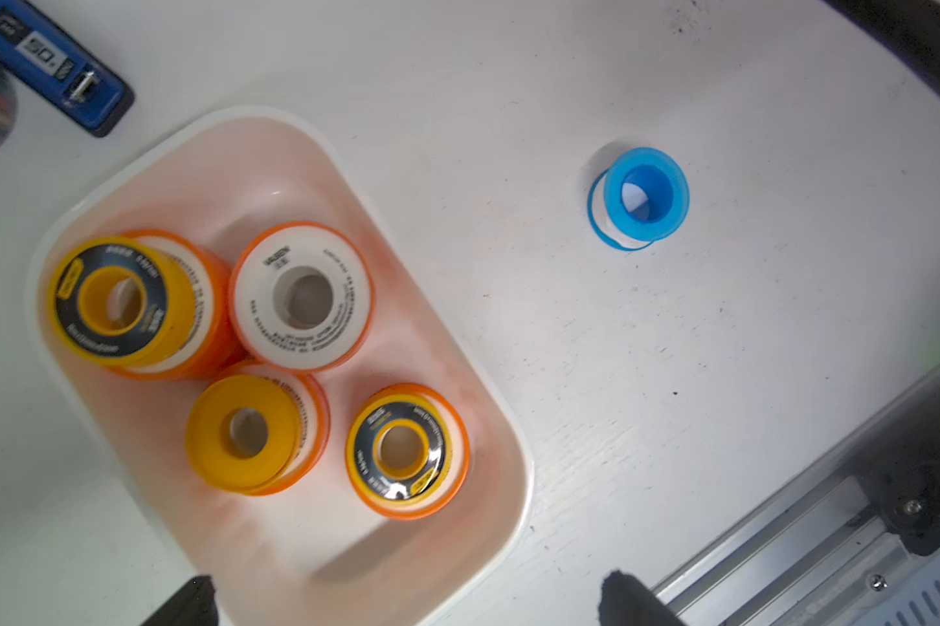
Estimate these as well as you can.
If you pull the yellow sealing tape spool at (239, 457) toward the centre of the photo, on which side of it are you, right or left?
right
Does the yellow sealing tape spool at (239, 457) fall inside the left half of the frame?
yes
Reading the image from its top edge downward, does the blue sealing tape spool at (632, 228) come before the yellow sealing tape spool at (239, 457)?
yes
